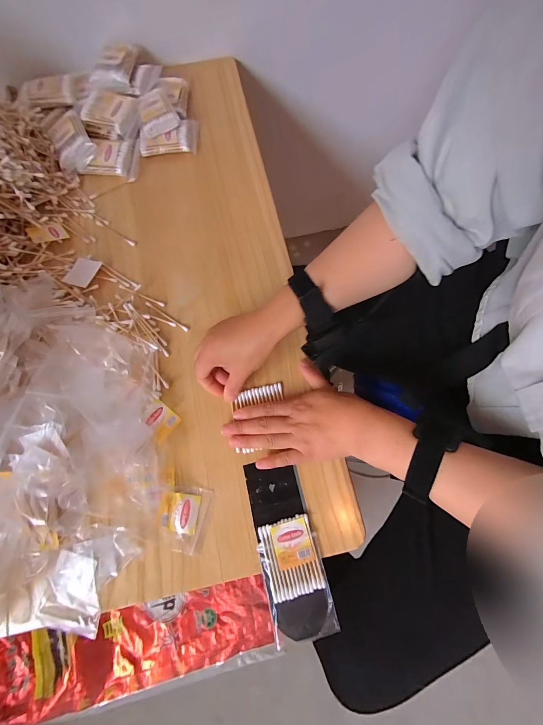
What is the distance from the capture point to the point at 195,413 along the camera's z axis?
36.3 cm

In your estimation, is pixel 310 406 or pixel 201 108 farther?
pixel 201 108

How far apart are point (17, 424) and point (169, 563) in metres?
0.222

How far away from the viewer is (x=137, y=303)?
40.2cm

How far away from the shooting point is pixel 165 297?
404 mm

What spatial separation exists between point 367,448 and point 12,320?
1.294 feet

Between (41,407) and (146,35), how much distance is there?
0.567m

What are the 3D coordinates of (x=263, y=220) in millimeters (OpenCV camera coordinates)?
(-12, -210, 440)

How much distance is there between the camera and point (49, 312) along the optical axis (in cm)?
35.7

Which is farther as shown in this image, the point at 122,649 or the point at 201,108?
the point at 122,649

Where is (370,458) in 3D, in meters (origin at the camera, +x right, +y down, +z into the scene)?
(0.097, 0.093, 0.290)

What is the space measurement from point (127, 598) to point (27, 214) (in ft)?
1.650

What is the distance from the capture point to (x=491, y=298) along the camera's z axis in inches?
11.86

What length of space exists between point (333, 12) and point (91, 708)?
1.442 m

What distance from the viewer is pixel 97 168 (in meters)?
0.454

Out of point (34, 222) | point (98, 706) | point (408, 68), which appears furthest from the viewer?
point (98, 706)

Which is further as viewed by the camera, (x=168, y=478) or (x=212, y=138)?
(x=212, y=138)

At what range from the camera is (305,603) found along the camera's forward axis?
0.309 meters

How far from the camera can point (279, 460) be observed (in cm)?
33.5

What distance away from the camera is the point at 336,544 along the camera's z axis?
0.326 m

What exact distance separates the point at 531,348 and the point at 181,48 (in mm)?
663

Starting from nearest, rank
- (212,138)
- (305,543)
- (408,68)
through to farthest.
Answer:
1. (305,543)
2. (212,138)
3. (408,68)

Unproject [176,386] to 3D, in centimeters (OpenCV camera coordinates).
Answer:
(-11.8, 3.0, 37.0)
